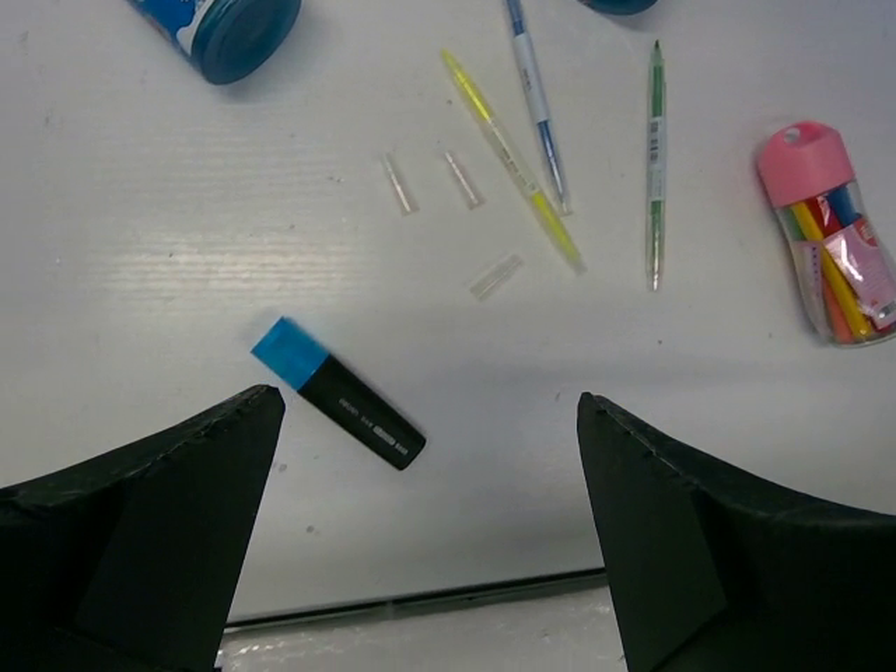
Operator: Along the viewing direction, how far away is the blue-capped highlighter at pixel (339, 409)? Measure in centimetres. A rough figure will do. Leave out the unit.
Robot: 29
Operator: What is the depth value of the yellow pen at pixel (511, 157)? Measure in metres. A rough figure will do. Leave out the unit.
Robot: 0.31
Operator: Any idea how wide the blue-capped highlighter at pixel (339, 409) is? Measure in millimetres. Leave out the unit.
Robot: 26
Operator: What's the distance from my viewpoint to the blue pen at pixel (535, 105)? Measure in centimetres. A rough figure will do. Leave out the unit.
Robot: 31
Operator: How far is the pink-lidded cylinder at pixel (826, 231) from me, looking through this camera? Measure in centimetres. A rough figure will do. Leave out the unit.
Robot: 31
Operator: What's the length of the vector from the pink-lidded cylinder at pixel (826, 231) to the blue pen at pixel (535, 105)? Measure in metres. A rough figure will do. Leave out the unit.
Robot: 0.18
